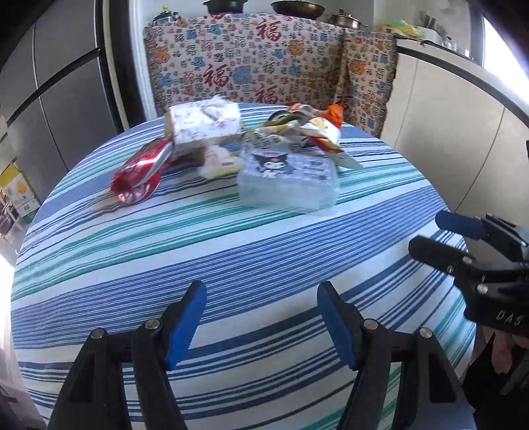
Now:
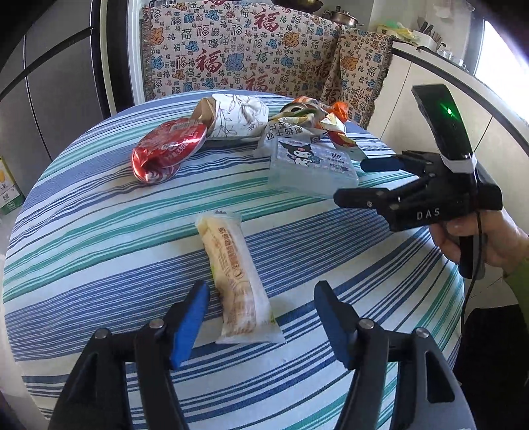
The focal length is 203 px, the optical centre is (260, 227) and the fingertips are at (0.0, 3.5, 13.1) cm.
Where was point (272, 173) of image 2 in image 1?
[241, 189]
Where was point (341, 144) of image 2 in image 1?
[327, 150]
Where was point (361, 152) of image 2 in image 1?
[351, 158]
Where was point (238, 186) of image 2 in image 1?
[210, 203]
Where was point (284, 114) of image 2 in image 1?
[266, 124]
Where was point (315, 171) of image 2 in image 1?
[284, 183]
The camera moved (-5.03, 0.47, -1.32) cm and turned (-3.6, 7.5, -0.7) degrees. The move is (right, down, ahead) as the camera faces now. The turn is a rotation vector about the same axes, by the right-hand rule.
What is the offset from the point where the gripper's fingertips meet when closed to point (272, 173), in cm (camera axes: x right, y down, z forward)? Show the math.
Same point in image 1: (241, 189)
Lens distortion: small
Corrected for the turn = (241, 189) rotated by (3.6, -7.5, 0.7) degrees = (214, 174)
Disparity in x = 214 - 272 = -58 px
Pixels from centre = 214 - 260 = -46 px
Depth = (focal length · move right - pixels from centre · move ahead) / disparity = (203 · (-5.03) - (-46) · (-1.32)) / (-58) = (-1021.09 - 60.72) / (-58) = -1081.81 / (-58) = 18.7 cm
Right of the camera ≈ 1.1 cm
Down from the camera ≈ -5.1 cm
Offset = (right, down, depth) - fingertips = (1.1, -5.1, 18.7) - (0.0, 3.5, 13.1) = (1.1, -8.6, 5.6) cm
If I closed now, would that point be between the fingertips? no
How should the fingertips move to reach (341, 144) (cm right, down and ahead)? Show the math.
Same point in image 1: (327, 150)
Lens distortion: too large to triangulate
Depth ≈ 20.6 cm
Right of the camera ≈ 9.3 cm
Down from the camera ≈ -9.6 cm
Offset = (right, down, depth) - fingertips = (9.3, -9.6, 20.6) - (0.0, 3.5, 13.1) = (9.3, -13.1, 7.5) cm
If I closed now, would that point be between the fingertips? no
